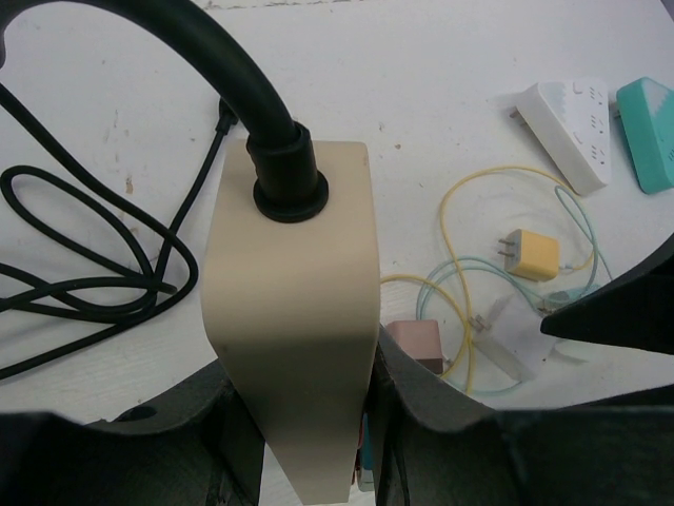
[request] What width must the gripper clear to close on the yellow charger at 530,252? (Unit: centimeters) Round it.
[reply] It measures about 5cm.
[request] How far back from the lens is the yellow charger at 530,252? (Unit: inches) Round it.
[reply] 15in.
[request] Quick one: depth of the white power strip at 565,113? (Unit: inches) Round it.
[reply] 17in from the camera.
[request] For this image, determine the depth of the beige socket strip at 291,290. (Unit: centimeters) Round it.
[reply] I'd estimate 7cm.
